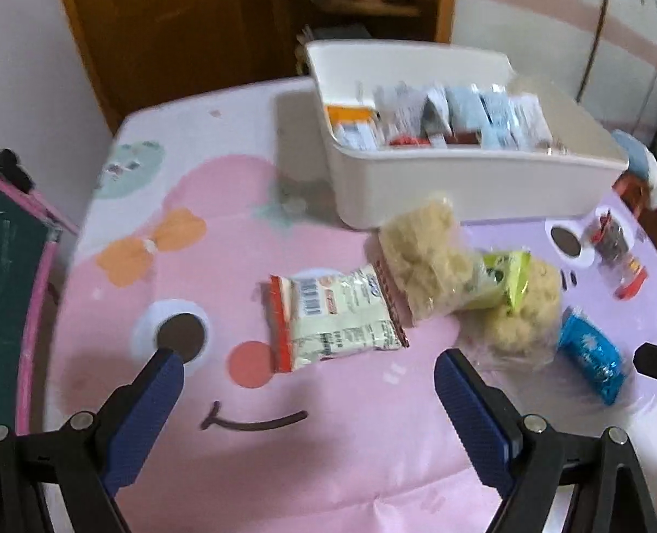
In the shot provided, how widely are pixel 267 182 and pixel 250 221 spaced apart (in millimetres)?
53

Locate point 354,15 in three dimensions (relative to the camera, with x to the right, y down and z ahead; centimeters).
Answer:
(13.2, -106.3, 112.5)

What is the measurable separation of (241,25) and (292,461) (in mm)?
1498

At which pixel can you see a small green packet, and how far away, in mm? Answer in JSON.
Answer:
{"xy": [505, 276], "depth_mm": 198}

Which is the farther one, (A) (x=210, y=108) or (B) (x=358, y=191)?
(A) (x=210, y=108)

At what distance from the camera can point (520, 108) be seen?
305 millimetres

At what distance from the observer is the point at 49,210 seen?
451 mm

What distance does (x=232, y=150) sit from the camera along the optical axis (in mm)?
355

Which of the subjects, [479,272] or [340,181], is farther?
[340,181]

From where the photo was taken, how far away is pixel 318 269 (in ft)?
0.850

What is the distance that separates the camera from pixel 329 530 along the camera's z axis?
5.95 inches

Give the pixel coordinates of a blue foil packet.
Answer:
(589,360)

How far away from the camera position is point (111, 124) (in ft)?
4.112

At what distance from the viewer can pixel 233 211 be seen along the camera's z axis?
297 mm

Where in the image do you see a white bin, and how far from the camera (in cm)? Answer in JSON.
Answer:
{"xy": [470, 176], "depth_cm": 23.0}

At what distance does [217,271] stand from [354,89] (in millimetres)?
300

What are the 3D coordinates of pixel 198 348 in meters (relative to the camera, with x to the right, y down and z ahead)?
(-0.091, 0.059, 0.220)

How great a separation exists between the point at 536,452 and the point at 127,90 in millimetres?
1689

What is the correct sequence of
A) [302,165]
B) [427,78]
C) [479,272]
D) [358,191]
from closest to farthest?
[479,272] → [358,191] → [302,165] → [427,78]

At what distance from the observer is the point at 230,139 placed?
0.367 m
